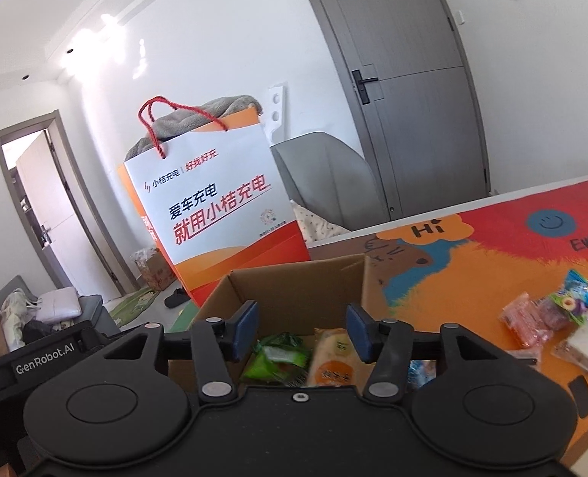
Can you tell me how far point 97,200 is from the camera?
2220 mm

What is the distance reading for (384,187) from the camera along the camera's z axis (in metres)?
1.831

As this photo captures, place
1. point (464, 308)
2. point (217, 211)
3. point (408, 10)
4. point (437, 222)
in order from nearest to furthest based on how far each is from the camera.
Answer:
point (464, 308)
point (217, 211)
point (437, 222)
point (408, 10)

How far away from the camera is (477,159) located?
1.591 m

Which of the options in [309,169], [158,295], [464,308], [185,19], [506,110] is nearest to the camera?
[464,308]

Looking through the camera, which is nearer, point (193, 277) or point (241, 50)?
point (193, 277)

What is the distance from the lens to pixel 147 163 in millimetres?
321

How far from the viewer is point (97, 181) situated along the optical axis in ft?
7.201

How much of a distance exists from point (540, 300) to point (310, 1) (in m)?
1.934

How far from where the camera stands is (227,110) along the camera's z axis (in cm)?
36.4

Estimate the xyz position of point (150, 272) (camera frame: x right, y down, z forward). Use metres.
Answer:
(-1.264, 0.300, 2.275)

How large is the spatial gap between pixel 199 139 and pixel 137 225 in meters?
2.479

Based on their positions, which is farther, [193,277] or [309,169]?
[309,169]

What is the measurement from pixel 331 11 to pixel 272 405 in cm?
195.6

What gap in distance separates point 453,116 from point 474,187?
0.532m

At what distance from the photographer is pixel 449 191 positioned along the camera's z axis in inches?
68.65

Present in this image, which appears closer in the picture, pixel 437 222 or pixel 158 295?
pixel 437 222

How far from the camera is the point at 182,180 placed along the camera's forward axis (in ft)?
1.137

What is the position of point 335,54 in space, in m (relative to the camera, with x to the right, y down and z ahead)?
(0.250, -1.141, 1.485)

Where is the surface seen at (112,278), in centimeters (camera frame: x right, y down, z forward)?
(-187.1, 40.5, 248.4)

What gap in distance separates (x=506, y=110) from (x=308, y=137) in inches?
45.23

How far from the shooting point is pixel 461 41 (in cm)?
123.4

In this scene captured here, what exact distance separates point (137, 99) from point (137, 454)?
2453mm
